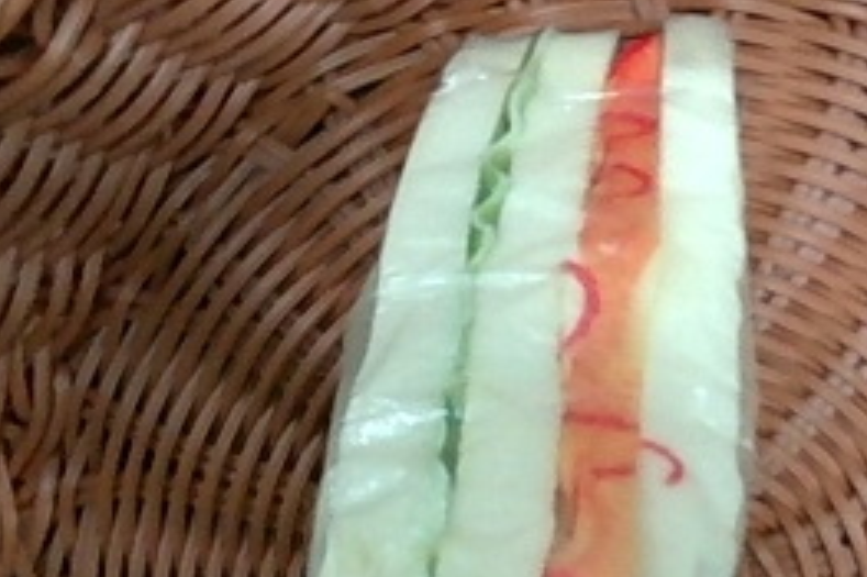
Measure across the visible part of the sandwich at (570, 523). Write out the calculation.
Actual size ≈ 5.1 cm
Opposite edges: (315, 520), (744, 526)
Size in the image = √((744 - 315)² + (526 - 520)²) = 429 px
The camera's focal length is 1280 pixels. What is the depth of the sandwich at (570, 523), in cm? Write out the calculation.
Depth = focal length × actual size / size in the image = 1280 × 5.1 / 429 = 15.2 cm
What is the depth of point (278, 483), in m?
0.23
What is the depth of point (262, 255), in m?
0.23
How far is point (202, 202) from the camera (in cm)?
22.5
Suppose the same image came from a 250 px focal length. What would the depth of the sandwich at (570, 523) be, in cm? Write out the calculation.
Depth = focal length × actual size / size in the image = 250 × 5.1 / 429 = 3.0 cm
